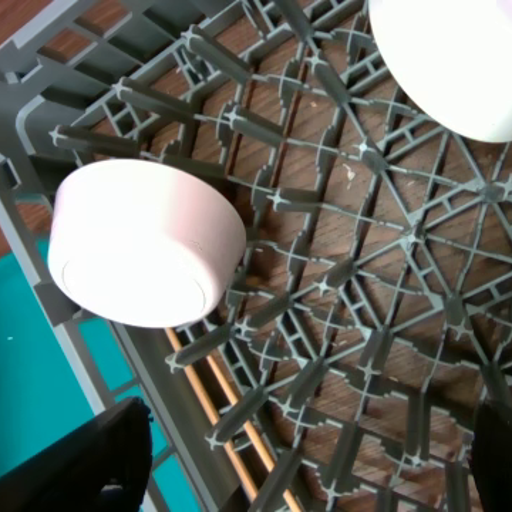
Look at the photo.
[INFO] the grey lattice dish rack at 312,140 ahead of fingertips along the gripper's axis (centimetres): 26
